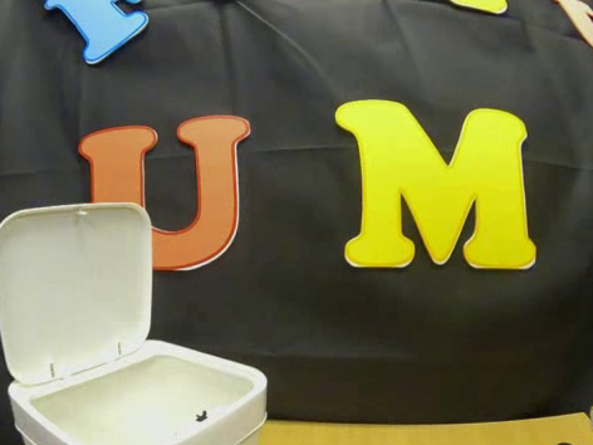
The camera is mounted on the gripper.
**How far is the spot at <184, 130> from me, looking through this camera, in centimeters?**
65.0 centimeters or so.

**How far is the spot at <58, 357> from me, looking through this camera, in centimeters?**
31.5 centimeters or so.

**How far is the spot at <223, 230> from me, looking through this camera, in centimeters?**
63.5 centimeters or so.

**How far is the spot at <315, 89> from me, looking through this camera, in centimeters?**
63.5 centimeters or so.

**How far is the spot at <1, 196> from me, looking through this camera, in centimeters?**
62.8 centimeters or so.

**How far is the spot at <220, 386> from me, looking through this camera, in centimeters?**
37.3 centimeters or so.

